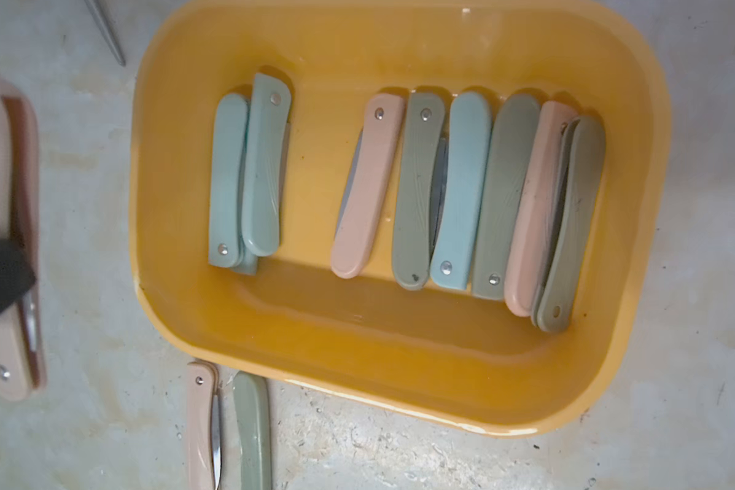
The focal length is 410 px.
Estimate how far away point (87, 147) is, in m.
0.31
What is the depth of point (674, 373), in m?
0.21
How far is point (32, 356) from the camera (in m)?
0.14
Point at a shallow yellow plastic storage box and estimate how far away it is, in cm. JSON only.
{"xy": [431, 353], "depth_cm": 23.7}
